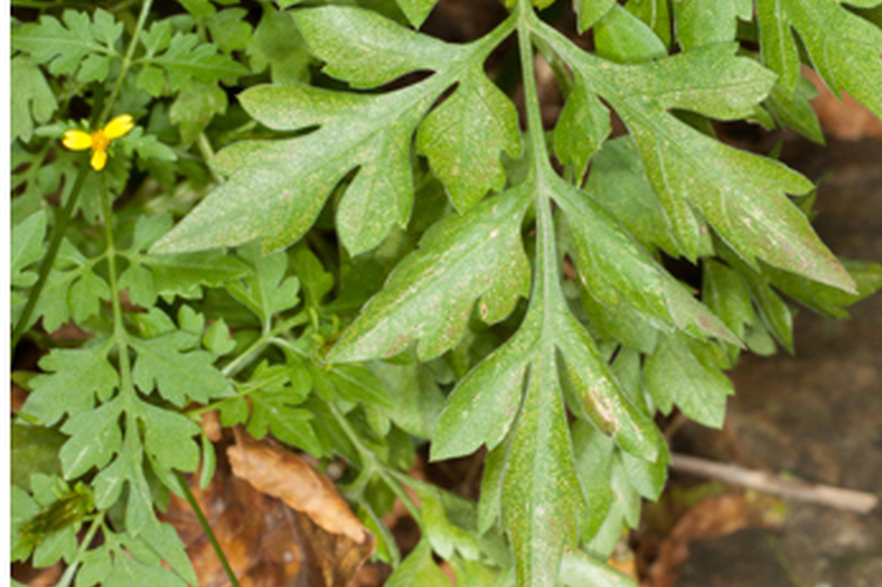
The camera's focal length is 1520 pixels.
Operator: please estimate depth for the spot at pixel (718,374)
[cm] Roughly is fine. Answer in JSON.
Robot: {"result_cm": 27}
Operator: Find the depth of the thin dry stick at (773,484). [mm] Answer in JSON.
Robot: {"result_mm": 351}
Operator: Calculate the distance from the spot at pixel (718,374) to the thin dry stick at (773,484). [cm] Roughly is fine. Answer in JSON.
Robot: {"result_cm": 9}
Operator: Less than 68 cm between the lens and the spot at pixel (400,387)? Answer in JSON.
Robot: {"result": true}
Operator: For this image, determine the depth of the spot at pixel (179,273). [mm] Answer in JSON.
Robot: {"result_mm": 262}
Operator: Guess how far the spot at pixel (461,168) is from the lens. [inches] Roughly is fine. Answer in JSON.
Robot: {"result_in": 9}
